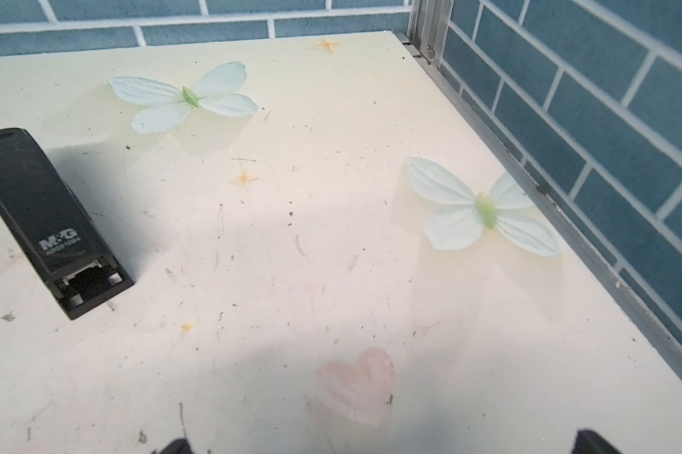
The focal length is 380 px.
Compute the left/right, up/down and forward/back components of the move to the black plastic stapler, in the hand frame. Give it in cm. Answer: left: 15.4, up: 1.5 and forward: 9.6
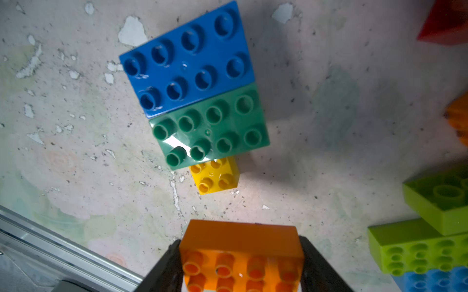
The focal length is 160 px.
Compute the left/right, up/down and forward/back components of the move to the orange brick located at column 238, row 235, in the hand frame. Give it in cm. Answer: right: 0.0, up: 1.2 and back: 0.3
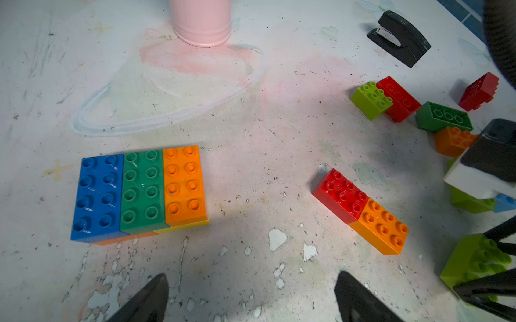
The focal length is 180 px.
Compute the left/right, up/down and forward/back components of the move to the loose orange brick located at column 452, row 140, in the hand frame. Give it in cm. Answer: right: 27.3, up: 1.3 and forward: 17.5
